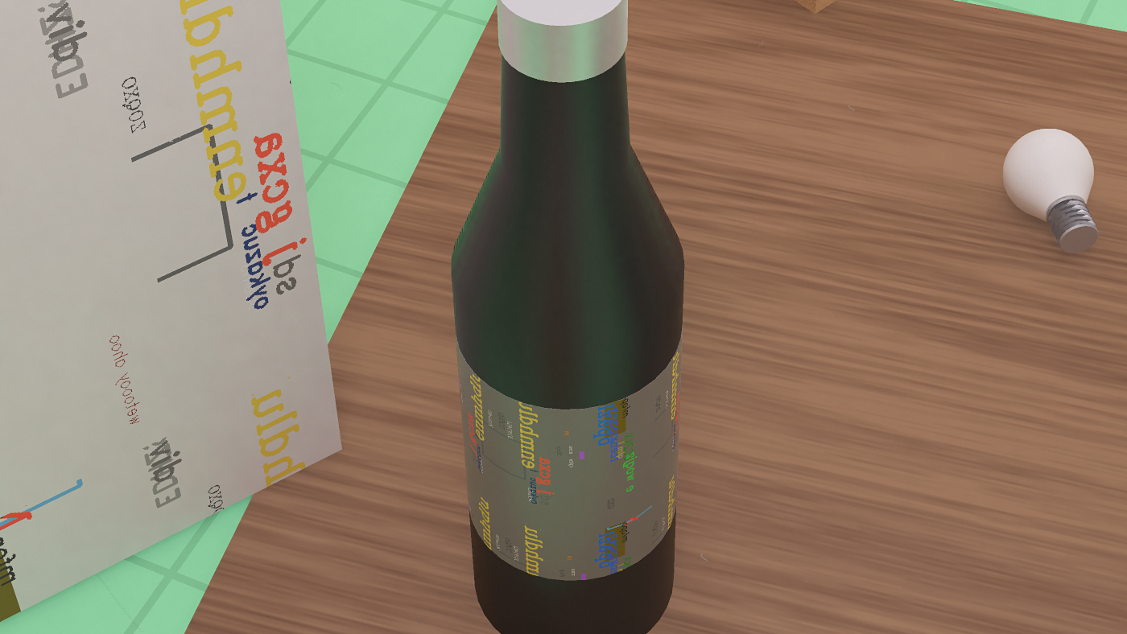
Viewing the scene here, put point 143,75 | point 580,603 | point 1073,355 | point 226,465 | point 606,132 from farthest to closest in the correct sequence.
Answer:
point 1073,355 → point 226,465 → point 580,603 → point 143,75 → point 606,132

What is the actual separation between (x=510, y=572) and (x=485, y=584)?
0.022 m

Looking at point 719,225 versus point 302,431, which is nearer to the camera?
point 302,431

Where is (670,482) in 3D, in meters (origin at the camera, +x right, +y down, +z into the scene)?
(0.030, 0.046, 0.645)

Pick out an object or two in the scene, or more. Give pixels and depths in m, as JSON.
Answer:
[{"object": "bottle", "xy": [569, 340], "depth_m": 0.576}]

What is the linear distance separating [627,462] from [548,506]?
2.6 centimetres

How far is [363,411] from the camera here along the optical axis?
74.4 cm

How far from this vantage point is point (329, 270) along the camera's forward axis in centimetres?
78.8

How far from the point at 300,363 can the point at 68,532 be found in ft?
0.275

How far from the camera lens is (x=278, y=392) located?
69.6 centimetres

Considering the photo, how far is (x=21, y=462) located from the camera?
651mm

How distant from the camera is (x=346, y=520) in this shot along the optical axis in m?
0.715

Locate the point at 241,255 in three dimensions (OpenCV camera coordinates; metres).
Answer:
(-0.090, -0.017, 0.649)

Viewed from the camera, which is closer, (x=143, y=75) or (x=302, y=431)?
(x=143, y=75)

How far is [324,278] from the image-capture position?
0.786 metres

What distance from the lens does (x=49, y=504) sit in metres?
0.669

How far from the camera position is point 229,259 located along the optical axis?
647 mm

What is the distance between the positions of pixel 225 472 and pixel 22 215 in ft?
0.461
